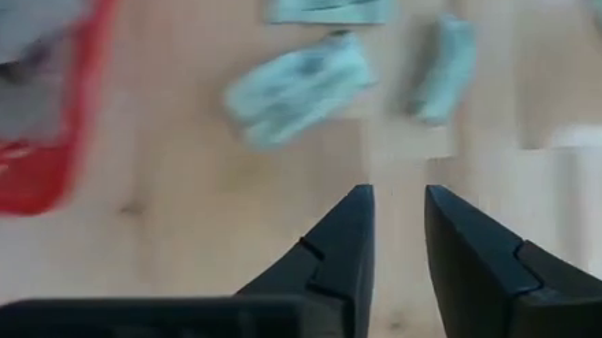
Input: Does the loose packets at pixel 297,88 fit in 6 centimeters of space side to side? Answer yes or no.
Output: yes
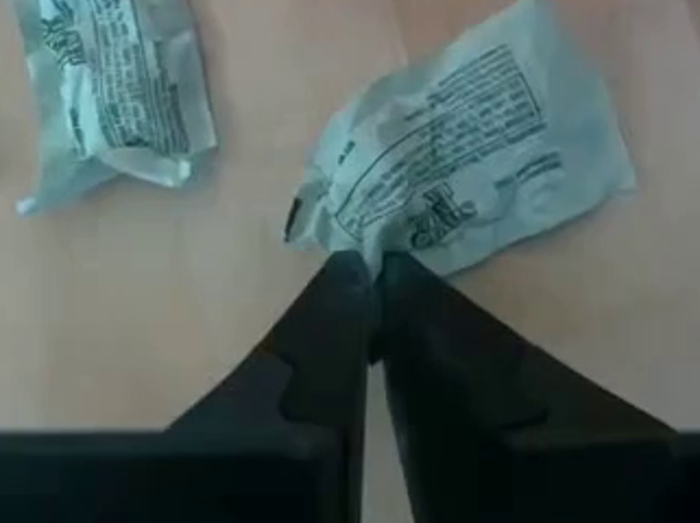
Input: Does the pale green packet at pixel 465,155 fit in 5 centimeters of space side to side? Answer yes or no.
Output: yes
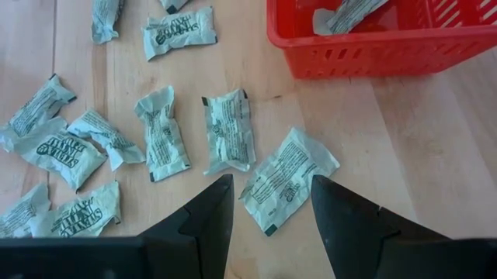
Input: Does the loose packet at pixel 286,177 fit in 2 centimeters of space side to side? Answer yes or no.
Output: no
